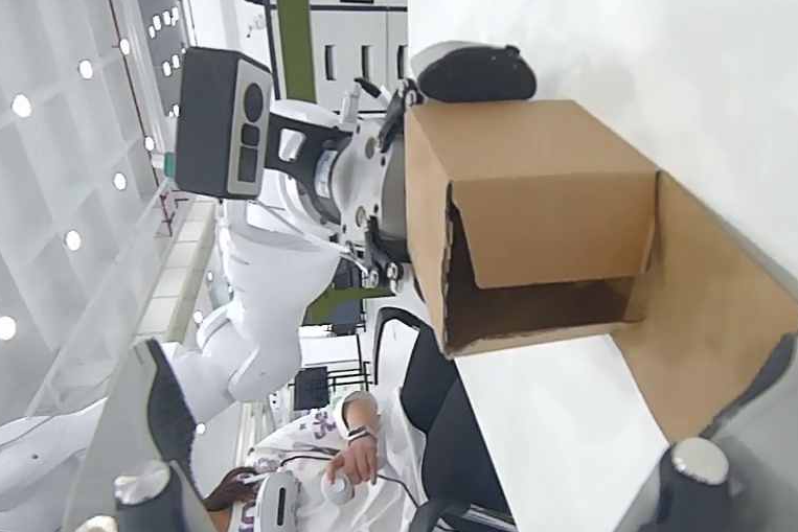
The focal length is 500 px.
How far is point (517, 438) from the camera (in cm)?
39.5
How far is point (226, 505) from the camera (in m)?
1.031
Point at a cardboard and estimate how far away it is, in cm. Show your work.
Pixel: (540, 227)
Endpoints: (507, 346), (652, 163)
Size in pixels = √((652 - 507)² + (346 - 163)²) = 233 px
True size ≈ 8.4 cm
Distance = focal length × true size / size in pixels = 500 × 8.4 / 233 = 18.0 cm
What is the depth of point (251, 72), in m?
0.226
